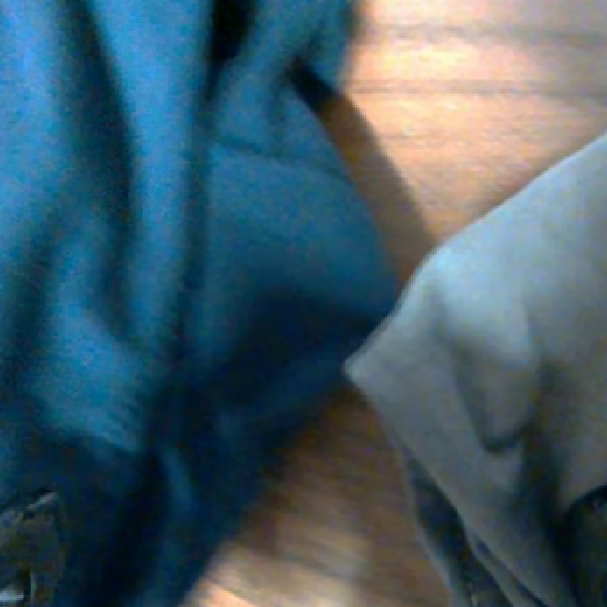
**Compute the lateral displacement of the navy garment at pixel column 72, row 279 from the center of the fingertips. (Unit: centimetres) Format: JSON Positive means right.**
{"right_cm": -4.5}

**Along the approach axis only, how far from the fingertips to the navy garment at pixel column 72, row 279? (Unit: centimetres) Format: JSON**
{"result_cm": 2.8}

